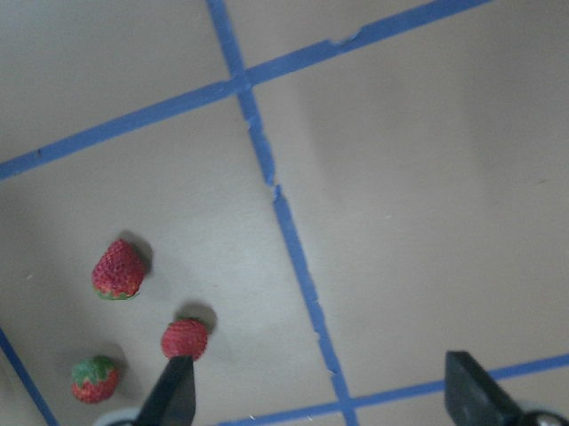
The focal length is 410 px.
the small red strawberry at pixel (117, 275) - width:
2.9 centimeters
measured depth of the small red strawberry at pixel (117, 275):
25.4 centimeters
